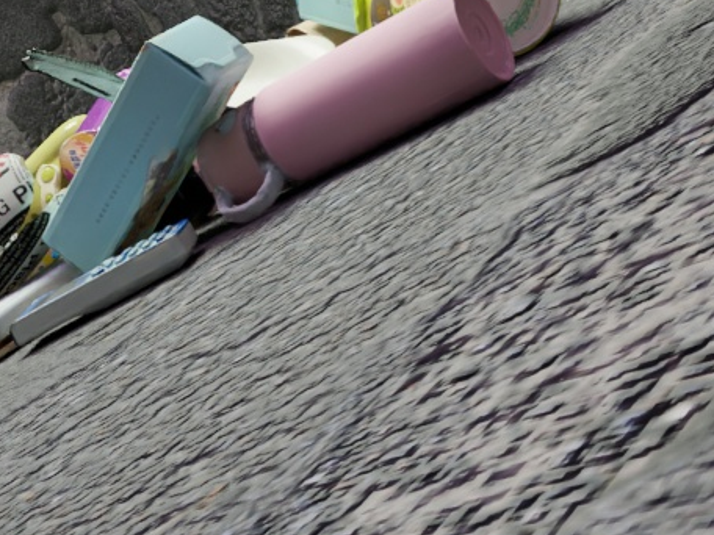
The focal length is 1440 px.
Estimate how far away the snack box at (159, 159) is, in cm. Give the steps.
Edges: (212, 21), (74, 266)
Physical span ≈ 18.4 cm
Apparent span = √((212 - 74)² + (266 - 21)²) = 281 px
Depth = focal length × physical span / apparent span = 1440 × 18.4 / 281 = 94.3 cm
